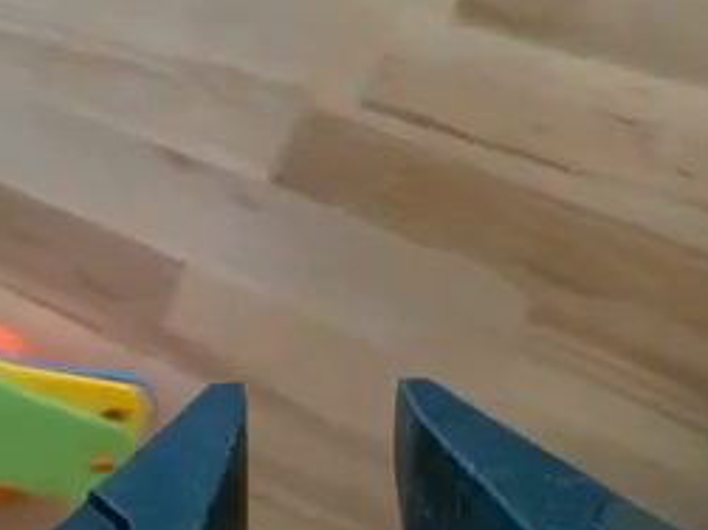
> How far do you reckon the surface at column 275, row 308 is from the surface at column 328, row 486? I need it in centimetres. Digits only.
7.4
> Need to know the nearer one: the surface at column 703, row 500 or the surface at column 275, row 308.
surface at column 703, row 500
> What's the distance from my viewpoint to the surface at column 517, row 201? I need it in centimetres. Digits only.
36.5
